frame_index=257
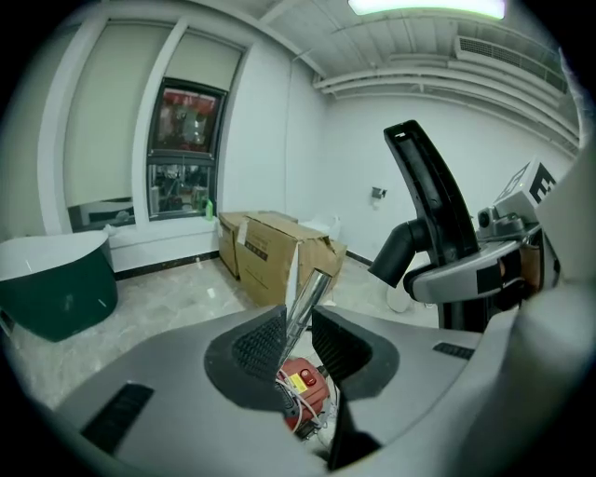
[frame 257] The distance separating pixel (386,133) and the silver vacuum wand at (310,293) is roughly 0.22 m.
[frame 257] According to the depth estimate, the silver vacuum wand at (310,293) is 0.17 m from the camera.
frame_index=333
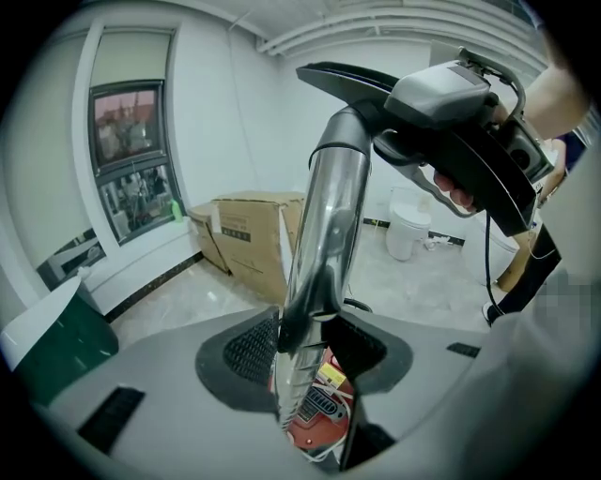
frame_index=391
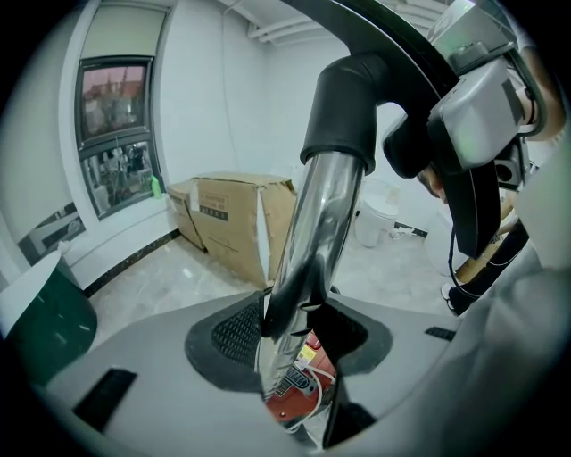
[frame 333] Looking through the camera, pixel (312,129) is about 1.63 m away.
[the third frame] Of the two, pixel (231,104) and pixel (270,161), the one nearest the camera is pixel (231,104).
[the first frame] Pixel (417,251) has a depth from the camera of 0.13 m.
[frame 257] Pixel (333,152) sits 1.96 m from the camera.
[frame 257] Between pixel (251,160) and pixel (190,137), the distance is 0.71 m.
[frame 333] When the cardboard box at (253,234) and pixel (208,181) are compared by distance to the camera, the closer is the cardboard box at (253,234).
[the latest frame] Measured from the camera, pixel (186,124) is 0.88 m away.
